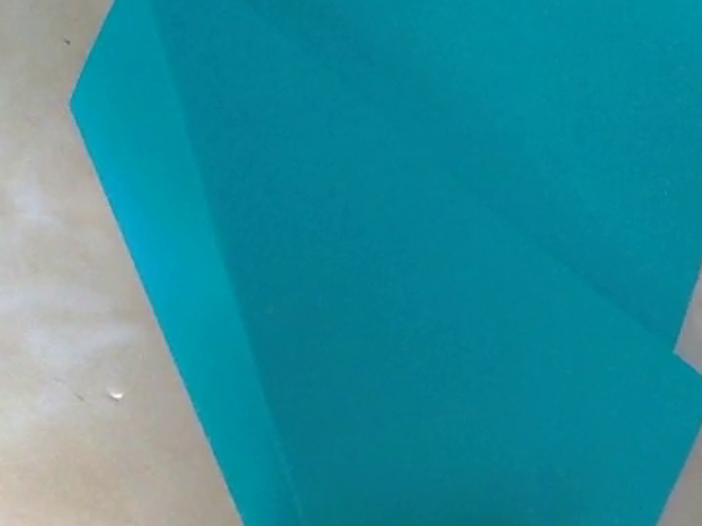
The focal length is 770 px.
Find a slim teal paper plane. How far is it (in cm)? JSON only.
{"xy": [418, 86], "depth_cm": 11.0}
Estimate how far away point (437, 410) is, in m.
0.10
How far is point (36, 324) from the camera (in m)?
0.11
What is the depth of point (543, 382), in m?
0.11
